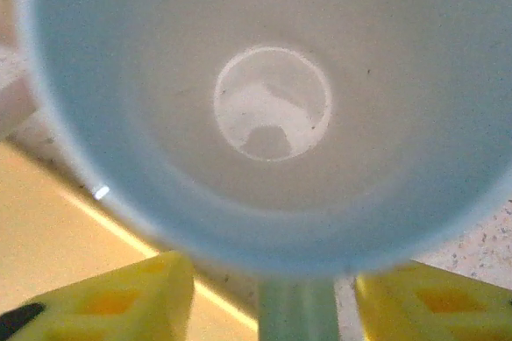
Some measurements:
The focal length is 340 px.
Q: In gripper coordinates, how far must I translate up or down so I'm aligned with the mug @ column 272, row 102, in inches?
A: Up by 0.9 in.
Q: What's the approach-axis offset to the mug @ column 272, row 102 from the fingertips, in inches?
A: 2.6 in.
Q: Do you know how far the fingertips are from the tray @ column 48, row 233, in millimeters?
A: 103 mm.
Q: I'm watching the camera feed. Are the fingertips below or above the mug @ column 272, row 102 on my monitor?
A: Below.
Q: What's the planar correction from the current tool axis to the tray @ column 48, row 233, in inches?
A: Left by 3.6 in, down by 0.9 in.
